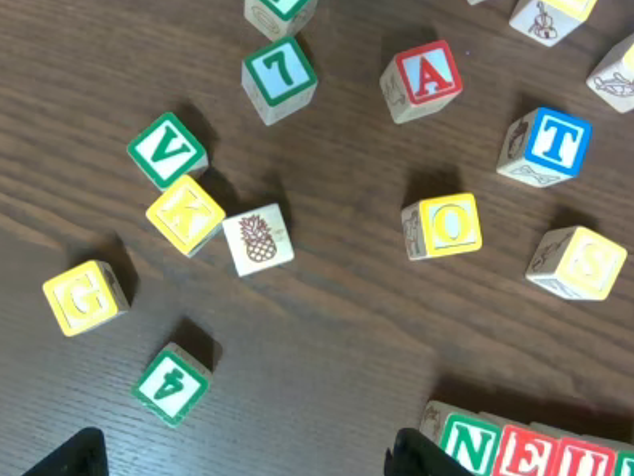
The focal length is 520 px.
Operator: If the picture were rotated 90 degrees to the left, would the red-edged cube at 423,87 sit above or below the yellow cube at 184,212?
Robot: above
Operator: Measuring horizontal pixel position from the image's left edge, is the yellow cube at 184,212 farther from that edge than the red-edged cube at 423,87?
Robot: no
